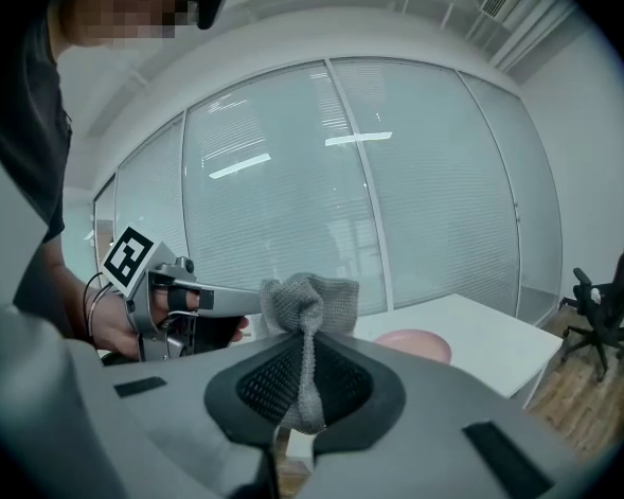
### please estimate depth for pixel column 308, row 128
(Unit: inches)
28 in.

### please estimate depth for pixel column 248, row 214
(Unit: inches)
30 in.

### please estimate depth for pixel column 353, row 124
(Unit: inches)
27 in.

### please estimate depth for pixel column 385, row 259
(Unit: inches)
28 in.

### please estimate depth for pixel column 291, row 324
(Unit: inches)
4 in.

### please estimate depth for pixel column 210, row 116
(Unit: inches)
30 in.

